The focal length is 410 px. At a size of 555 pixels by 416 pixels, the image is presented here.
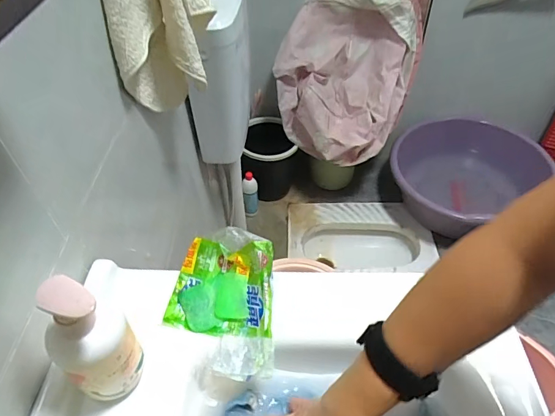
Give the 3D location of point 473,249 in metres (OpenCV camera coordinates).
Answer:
(0.136, 0.029, 0.281)

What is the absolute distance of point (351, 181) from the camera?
1782mm

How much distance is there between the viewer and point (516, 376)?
40.0 cm

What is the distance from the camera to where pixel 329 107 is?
4.843ft

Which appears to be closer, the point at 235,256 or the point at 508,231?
the point at 508,231

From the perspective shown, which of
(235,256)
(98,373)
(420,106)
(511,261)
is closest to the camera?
(511,261)

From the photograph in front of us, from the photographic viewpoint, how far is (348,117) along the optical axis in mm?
1453

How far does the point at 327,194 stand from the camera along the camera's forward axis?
1.755 metres

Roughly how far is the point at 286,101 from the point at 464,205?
877 mm

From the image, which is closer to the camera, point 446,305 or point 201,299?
point 446,305

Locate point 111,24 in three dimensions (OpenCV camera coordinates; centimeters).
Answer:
(-21.4, -23.8, 52.8)

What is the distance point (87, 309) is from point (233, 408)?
0.216 metres

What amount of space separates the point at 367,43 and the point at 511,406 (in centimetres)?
131.3

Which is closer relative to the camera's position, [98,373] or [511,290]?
[511,290]

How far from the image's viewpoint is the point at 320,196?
1.749 meters

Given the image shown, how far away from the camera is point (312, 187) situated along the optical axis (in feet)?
5.635

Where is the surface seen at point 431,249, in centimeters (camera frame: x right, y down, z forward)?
(57.3, 15.4, 152.1)

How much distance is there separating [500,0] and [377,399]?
4.639 ft

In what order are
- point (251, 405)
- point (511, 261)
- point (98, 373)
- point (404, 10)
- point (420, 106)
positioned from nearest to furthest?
point (511, 261)
point (98, 373)
point (251, 405)
point (404, 10)
point (420, 106)

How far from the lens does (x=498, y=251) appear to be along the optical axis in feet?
0.889

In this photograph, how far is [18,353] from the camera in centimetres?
36.3

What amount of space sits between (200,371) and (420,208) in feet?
4.220

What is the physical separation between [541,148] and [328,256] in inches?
37.74
